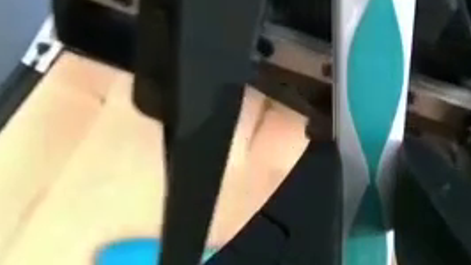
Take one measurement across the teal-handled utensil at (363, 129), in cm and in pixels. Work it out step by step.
True span ≈ 1.3 cm
Edges: (333, 127), (402, 133)
Span in pixels = sqrt((402 - 333)^2 + (133 - 127)^2) = 69 px
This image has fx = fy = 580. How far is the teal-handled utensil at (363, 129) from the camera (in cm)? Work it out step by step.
Depth = focal length * true span / span in pixels = 580 * 1.3 / 69 = 10.9 cm
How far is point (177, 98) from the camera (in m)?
0.122
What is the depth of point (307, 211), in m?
0.075
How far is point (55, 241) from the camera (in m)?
0.392
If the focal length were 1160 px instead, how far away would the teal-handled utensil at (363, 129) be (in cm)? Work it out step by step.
Depth = focal length * true span / span in pixels = 1160 * 1.3 / 69 = 21.9 cm
